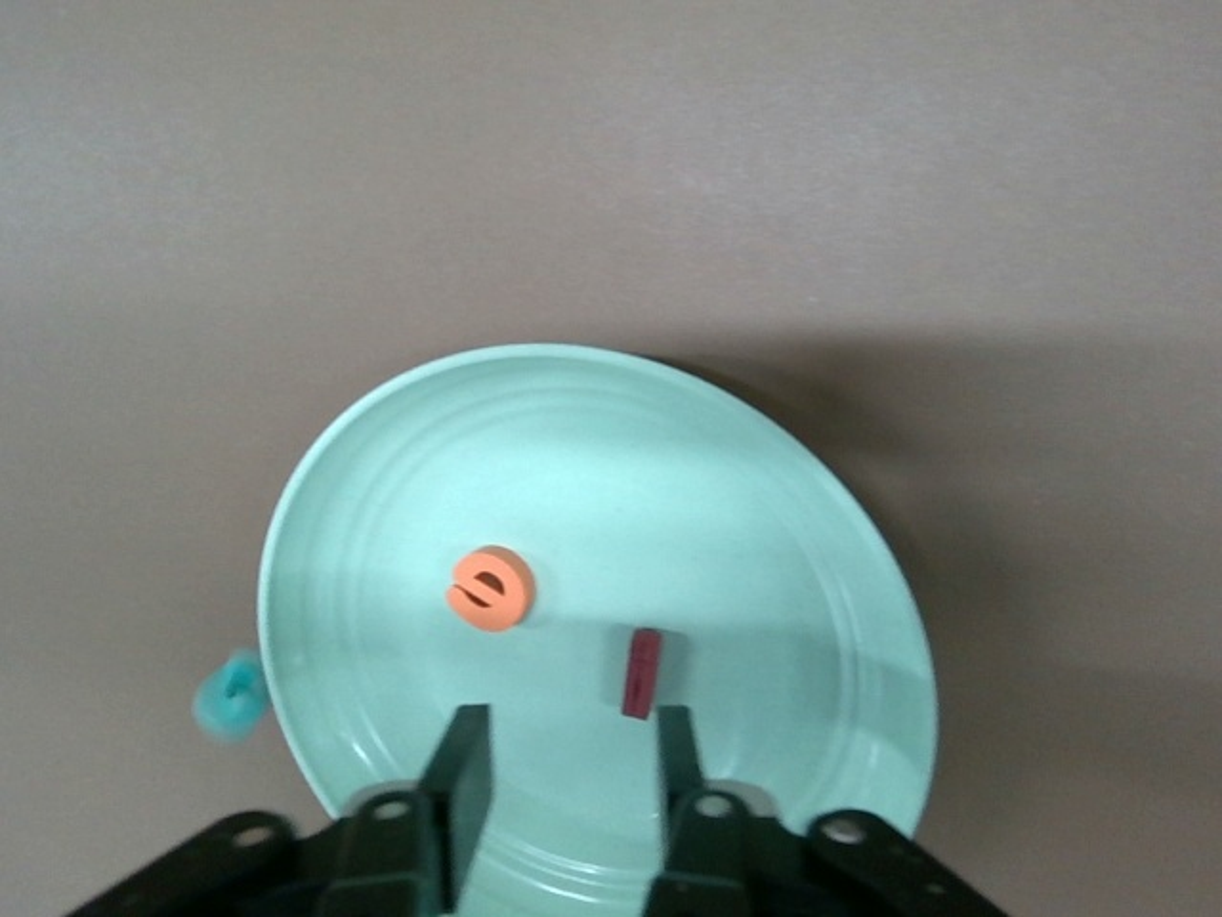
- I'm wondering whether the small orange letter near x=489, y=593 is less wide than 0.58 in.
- no
